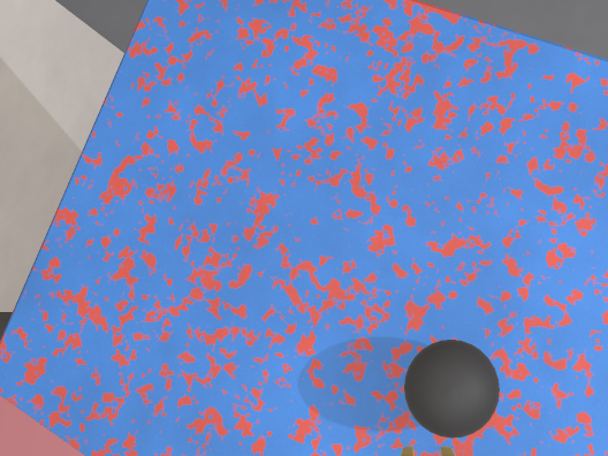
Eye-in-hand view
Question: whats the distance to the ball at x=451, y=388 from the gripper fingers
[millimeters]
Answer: 147 mm

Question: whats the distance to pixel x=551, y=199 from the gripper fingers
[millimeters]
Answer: 216 mm

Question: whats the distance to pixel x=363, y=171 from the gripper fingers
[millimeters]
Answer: 220 mm

